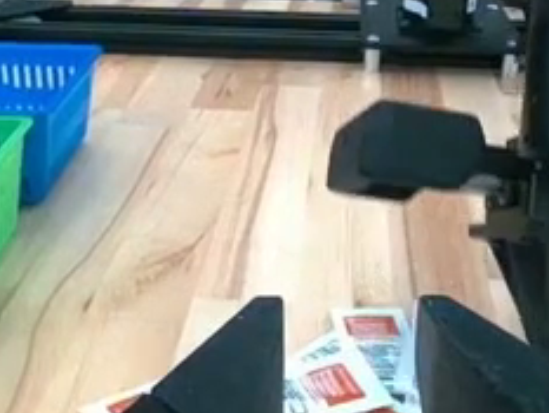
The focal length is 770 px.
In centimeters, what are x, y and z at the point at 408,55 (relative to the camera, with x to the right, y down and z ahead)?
(10.6, -11.9, 60.3)

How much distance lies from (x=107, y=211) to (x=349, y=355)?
0.534 ft

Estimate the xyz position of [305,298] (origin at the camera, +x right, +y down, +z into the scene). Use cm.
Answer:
(1.4, 4.0, 33.6)

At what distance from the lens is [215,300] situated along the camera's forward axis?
1.097 ft

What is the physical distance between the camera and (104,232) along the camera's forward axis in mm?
384

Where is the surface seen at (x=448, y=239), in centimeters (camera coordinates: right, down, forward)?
(8.6, 1.6, 37.7)

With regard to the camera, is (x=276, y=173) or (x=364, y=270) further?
(x=276, y=173)

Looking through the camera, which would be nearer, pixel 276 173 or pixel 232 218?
pixel 232 218

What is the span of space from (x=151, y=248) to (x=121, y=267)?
0.067 ft

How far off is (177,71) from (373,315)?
0.320 metres

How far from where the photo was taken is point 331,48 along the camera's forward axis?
60.4 centimetres

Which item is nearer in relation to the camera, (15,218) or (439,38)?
(15,218)

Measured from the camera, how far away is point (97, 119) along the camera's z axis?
507 millimetres

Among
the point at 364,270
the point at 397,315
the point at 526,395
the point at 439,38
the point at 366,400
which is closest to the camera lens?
the point at 526,395

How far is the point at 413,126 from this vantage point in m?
0.246

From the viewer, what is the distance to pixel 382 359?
300 millimetres

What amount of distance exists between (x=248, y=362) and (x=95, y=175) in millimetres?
369

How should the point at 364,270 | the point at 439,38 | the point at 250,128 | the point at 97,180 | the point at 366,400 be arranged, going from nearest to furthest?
the point at 366,400 → the point at 364,270 → the point at 97,180 → the point at 250,128 → the point at 439,38

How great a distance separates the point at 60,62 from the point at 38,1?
26.2cm

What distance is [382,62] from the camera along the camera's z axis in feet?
1.969

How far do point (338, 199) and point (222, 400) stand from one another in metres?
0.345

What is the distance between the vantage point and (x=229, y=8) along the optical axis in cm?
71.9

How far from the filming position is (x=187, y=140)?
0.478 meters
